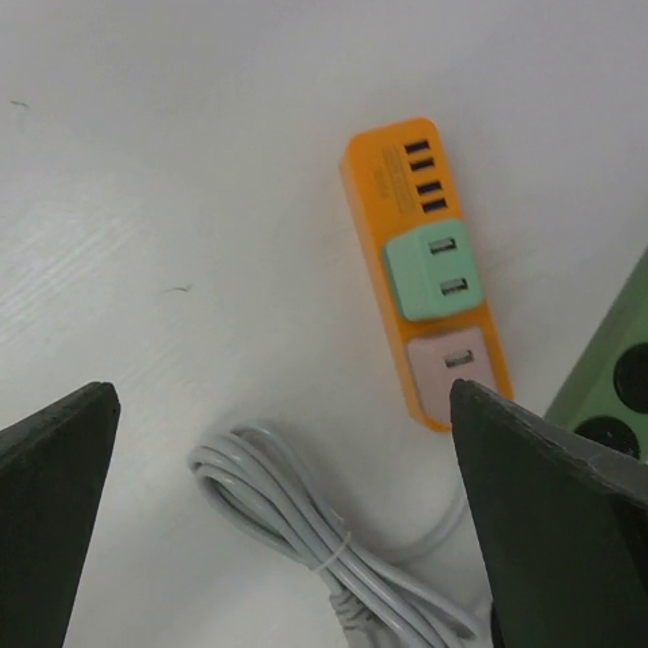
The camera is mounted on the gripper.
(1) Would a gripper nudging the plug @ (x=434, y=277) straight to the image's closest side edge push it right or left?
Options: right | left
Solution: right
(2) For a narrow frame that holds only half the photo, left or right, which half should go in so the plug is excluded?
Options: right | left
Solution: left
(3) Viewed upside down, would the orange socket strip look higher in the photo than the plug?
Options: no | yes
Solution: no
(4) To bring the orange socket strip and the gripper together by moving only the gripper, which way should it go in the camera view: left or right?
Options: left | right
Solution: right
